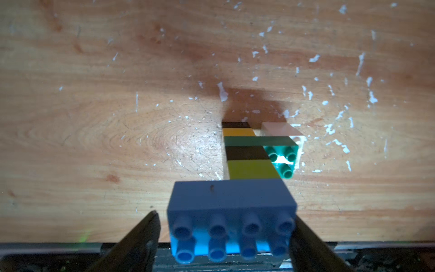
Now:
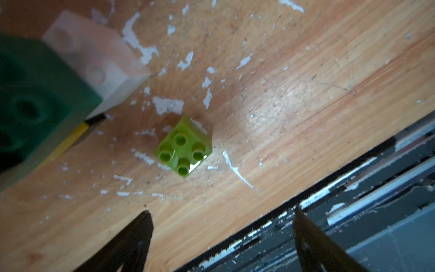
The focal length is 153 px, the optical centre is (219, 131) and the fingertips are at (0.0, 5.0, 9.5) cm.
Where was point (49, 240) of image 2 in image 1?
[136, 176]
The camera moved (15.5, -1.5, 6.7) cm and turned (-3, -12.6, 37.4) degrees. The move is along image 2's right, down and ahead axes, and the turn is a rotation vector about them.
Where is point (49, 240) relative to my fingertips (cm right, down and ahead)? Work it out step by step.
Same point in image 1: (136, 176)
Lens distortion: small
With the camera's turn undone = (136, 176) rotated by (3, 12.6, -37.4) degrees = (211, 193)
Parallax in x = 211 - 49 = 162 px
Pixels from centre = 211 - 219 = -8 px
Depth = (focal length × move right - pixels from centre × move ahead) / parallax = (153 × 15.5 - (-8) × 6.7) / 162 = (2371.5 - (-53.6)) / 162 = 2425.1 / 162 = 15.0 cm
Right of the camera ≈ -16.9 cm
Down from the camera ≈ 10.0 cm
From the fingertips = (right, down, depth) - fingertips = (-16.9, 10.0, 15.0) - (0.0, 5.0, 9.5) = (-16.9, 5.0, 5.5) cm
Between the fingers? no
